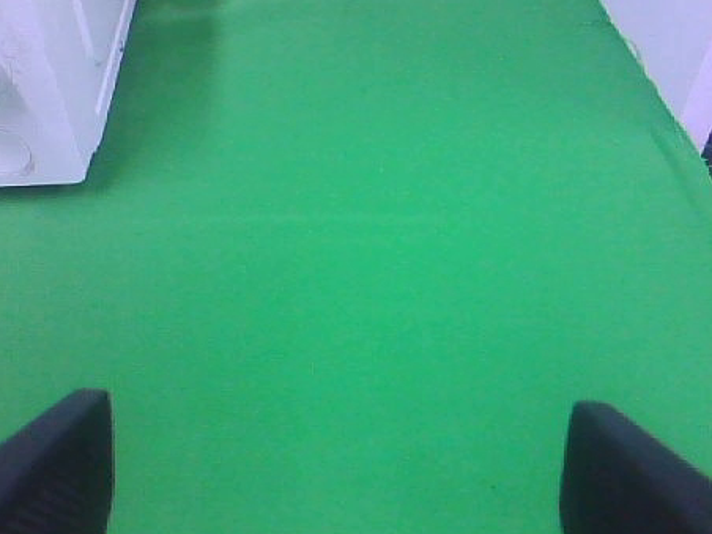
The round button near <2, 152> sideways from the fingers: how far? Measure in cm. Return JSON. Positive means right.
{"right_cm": -20.9}

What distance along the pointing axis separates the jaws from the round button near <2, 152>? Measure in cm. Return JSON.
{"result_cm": 39.0}

